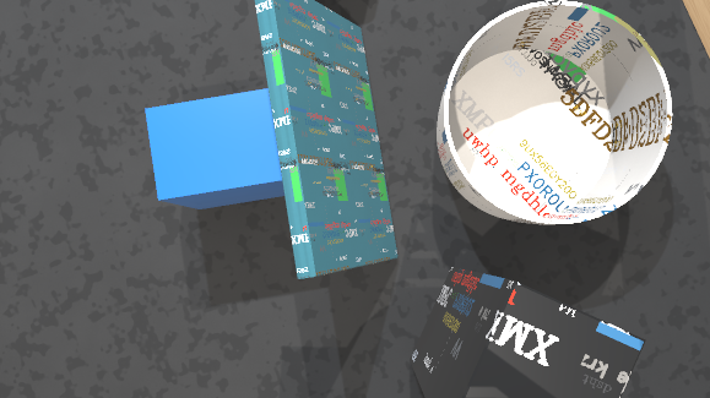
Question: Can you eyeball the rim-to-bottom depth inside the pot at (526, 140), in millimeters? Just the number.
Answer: 58

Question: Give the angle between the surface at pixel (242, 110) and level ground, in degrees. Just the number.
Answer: 0

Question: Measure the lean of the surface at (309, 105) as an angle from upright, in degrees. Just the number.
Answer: 25

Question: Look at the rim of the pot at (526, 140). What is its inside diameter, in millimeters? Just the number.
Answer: 104

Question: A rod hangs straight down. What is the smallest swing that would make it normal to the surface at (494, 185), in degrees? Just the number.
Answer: 0

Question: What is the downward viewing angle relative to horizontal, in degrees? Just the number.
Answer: 86

